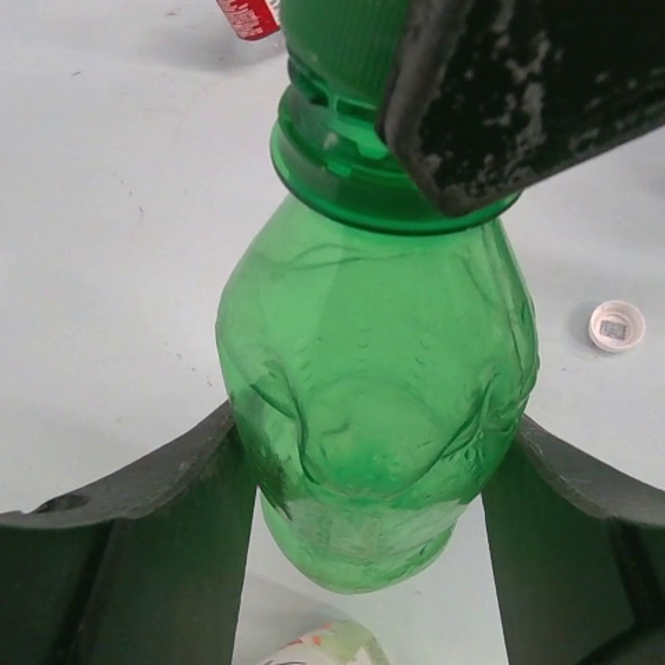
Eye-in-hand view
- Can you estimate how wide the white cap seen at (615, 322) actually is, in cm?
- 3.3 cm.
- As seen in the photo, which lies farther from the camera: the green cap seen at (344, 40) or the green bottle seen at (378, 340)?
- The green bottle.
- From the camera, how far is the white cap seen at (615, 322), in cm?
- 32.9 cm.
